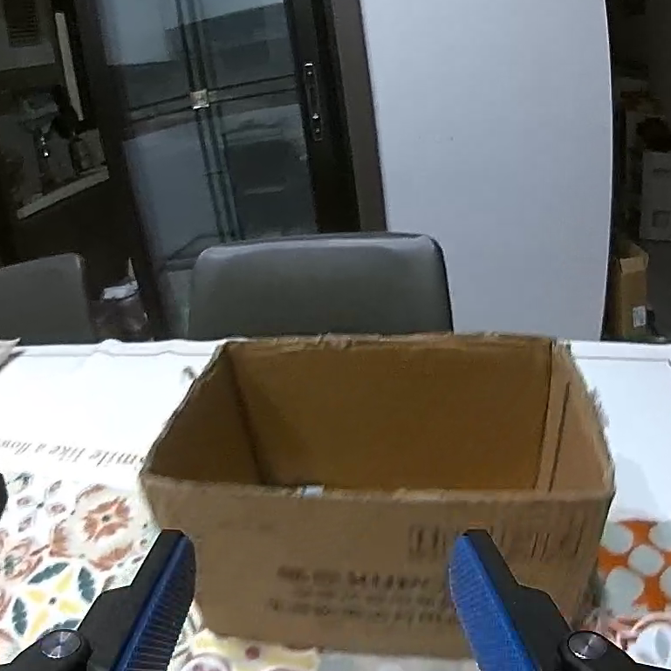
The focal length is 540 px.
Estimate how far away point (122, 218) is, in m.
1.620
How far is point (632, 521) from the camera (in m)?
0.370
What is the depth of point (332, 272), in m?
0.718
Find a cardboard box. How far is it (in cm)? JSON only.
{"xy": [322, 472], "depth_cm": 42.3}
